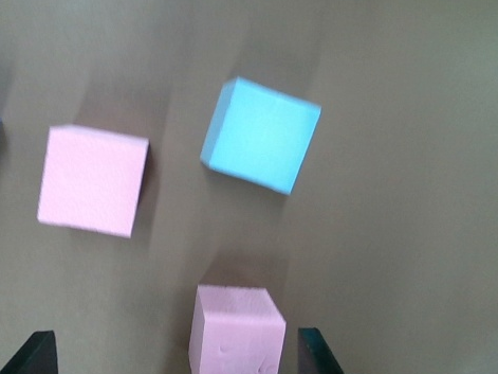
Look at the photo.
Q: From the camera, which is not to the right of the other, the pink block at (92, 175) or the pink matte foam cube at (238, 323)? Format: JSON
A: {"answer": "the pink block"}
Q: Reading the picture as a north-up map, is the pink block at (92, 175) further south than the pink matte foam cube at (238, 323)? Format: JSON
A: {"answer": "no"}
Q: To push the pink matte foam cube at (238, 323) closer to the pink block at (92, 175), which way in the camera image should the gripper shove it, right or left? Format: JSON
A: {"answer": "left"}
